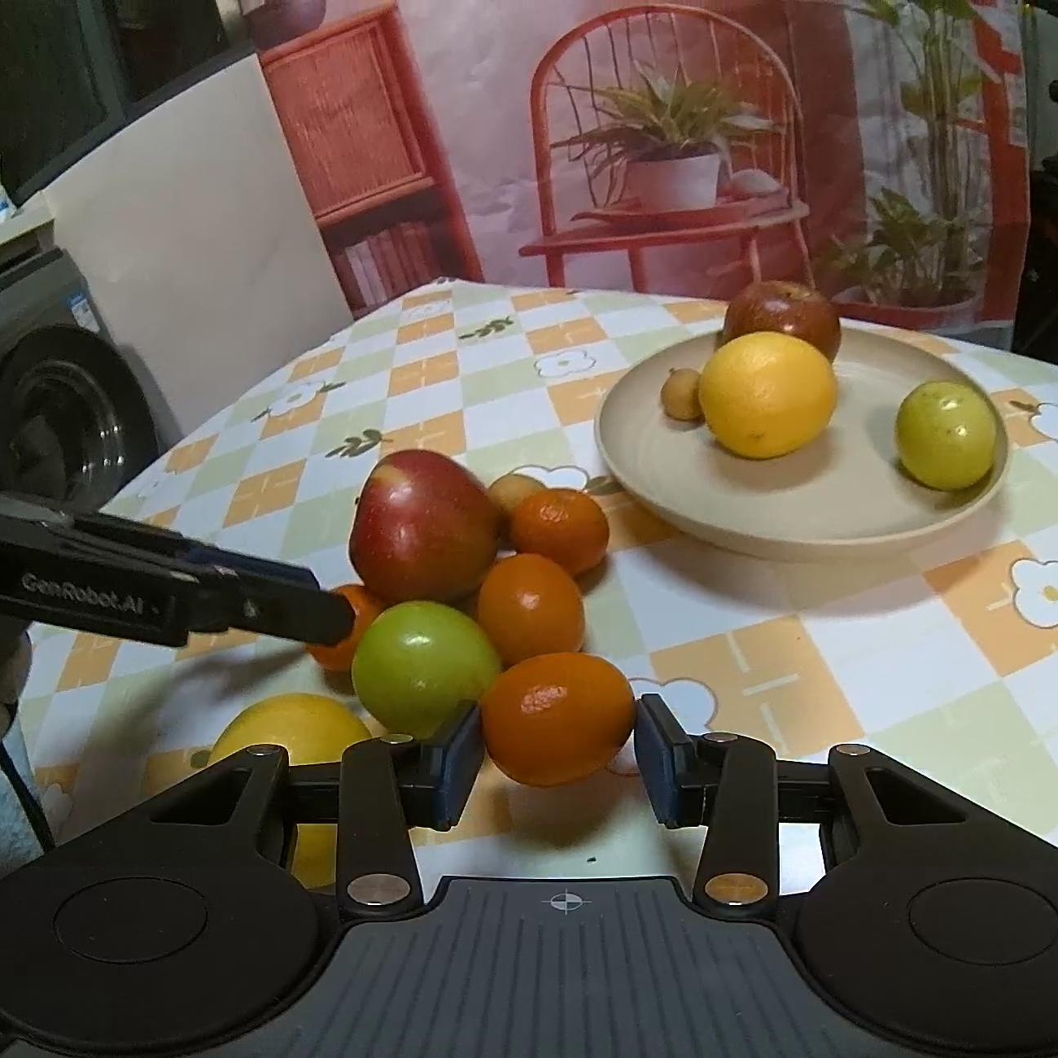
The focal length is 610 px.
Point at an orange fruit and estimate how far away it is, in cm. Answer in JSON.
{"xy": [557, 714], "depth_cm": 12.9}
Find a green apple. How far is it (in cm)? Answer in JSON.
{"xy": [421, 659], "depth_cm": 17.5}
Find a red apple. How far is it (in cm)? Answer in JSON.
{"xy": [426, 526], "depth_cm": 20.8}
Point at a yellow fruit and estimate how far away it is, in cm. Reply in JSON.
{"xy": [765, 387], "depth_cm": 23.3}
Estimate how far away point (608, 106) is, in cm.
67.1
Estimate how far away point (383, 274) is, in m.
0.805
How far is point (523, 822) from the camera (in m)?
0.173
